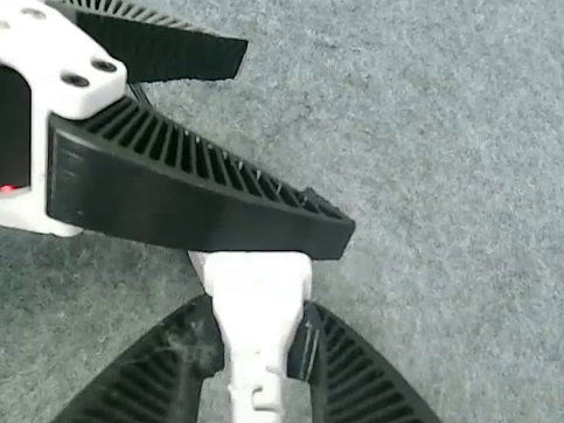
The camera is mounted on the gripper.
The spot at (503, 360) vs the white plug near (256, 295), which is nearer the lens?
the white plug near (256, 295)
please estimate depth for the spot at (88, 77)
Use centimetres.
about 11 centimetres
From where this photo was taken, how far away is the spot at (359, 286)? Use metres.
about 0.31 metres
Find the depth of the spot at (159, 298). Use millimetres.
about 271 millimetres
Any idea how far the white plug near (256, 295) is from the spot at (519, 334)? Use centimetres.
about 28 centimetres
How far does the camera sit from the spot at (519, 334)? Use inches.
about 13 inches
